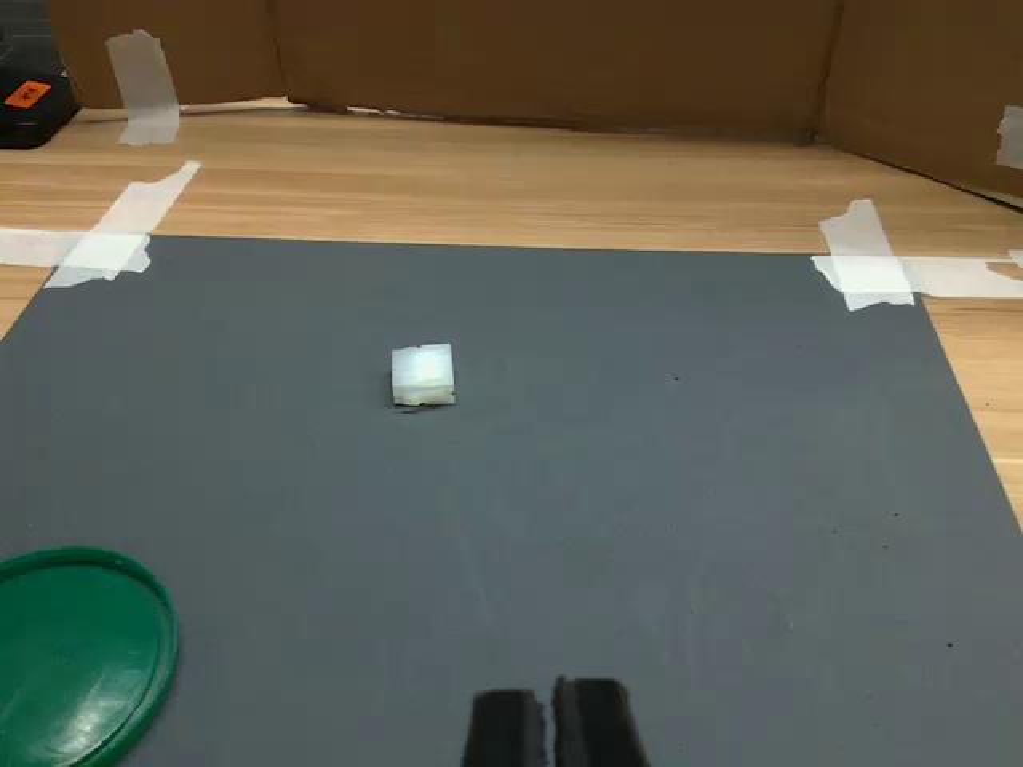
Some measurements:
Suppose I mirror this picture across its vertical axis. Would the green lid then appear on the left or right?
Right.
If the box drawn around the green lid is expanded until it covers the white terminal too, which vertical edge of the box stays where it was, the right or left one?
Left.
